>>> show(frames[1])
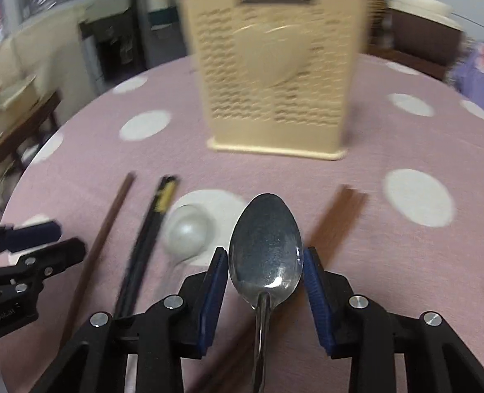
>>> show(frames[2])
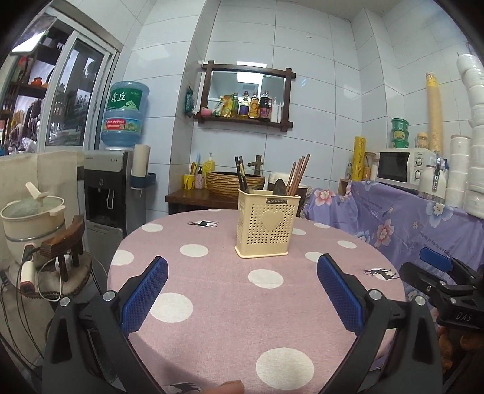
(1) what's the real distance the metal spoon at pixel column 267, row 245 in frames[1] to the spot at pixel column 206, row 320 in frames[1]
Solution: About 5.3cm.
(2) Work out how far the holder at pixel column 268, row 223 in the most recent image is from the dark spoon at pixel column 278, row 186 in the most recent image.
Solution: About 10.4cm.
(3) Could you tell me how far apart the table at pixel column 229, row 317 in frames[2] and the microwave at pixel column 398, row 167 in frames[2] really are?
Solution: About 123.2cm.
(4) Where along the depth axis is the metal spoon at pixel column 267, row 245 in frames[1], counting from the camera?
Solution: About 12.0cm.
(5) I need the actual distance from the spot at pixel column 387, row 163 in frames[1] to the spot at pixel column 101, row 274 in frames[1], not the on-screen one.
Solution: About 26.7cm.
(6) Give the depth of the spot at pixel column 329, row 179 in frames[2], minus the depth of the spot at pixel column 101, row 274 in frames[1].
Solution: 130.5cm.
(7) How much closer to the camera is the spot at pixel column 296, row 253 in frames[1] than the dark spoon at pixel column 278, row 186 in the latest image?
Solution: 35.1cm.
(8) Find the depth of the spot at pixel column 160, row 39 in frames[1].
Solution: About 76.6cm.
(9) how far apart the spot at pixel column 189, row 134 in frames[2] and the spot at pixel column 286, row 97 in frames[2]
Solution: About 83.0cm.
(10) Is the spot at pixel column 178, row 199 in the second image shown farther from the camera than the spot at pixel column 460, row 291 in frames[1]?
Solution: Yep.
